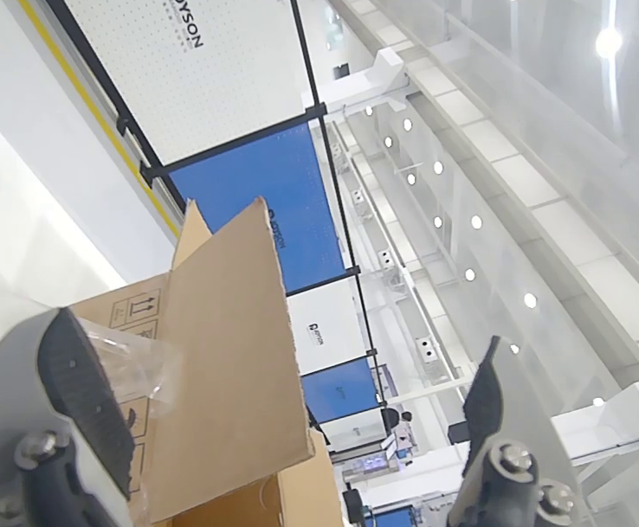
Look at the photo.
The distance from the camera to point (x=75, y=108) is 1.99 metres.
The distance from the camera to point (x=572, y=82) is 5.43 metres.
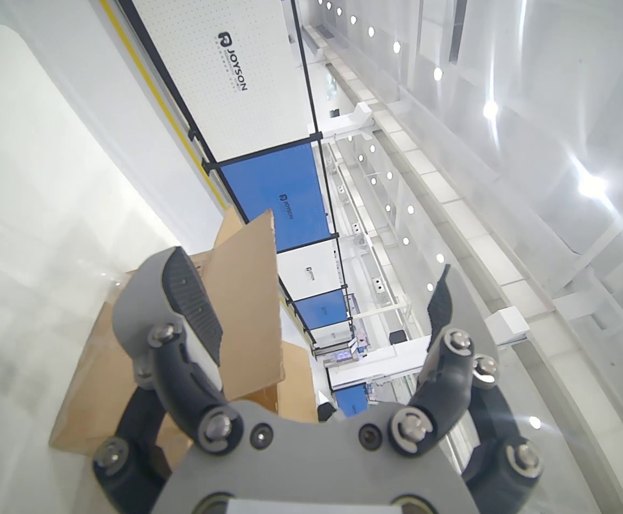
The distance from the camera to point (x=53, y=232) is 0.31 metres.
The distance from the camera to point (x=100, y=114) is 1.30 metres.
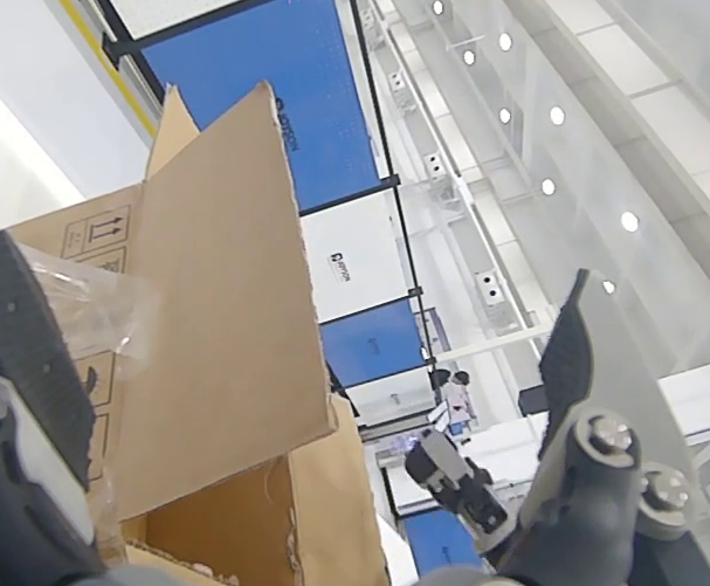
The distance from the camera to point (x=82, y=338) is 0.29 metres.
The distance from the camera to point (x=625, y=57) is 5.81 metres.
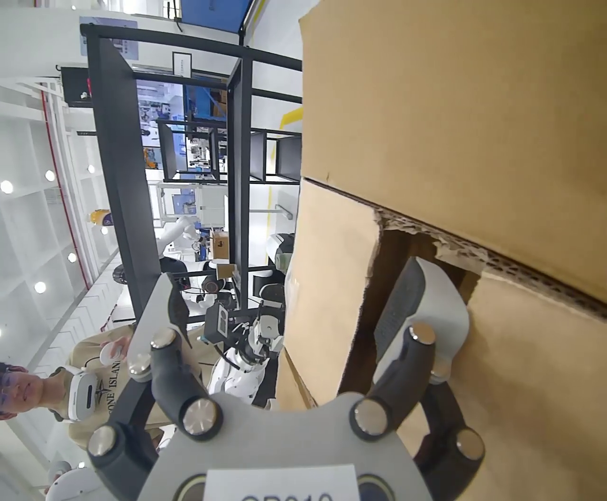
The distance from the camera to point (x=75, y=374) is 0.64 metres.
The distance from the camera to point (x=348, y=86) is 0.13 metres.
